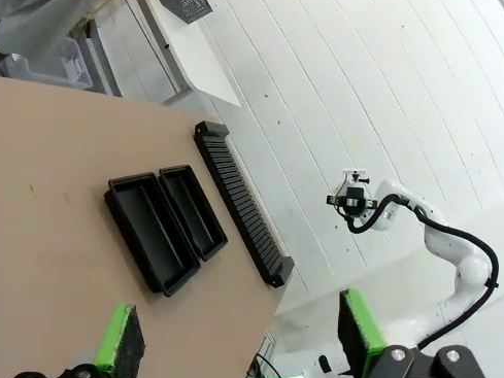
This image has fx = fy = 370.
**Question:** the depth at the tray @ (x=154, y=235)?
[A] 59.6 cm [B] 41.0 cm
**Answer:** [A] 59.6 cm

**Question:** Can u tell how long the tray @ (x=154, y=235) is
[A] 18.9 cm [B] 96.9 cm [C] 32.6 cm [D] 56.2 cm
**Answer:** [A] 18.9 cm

